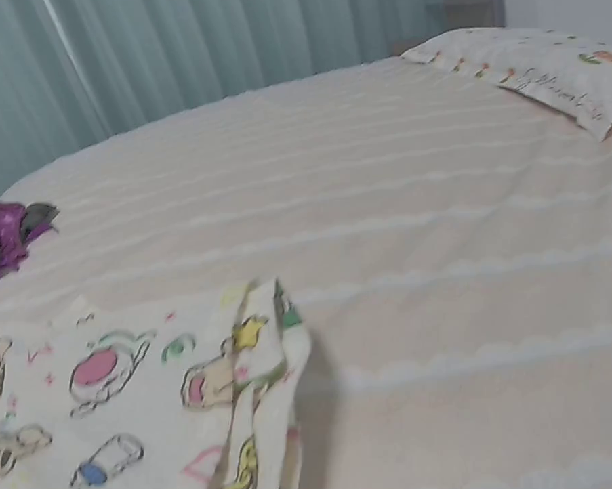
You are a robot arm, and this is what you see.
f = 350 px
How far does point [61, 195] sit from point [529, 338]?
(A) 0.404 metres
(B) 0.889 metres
B
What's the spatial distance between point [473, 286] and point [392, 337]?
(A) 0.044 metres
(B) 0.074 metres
B
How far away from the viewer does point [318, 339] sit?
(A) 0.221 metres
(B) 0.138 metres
A
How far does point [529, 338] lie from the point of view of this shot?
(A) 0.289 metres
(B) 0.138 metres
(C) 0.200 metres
C
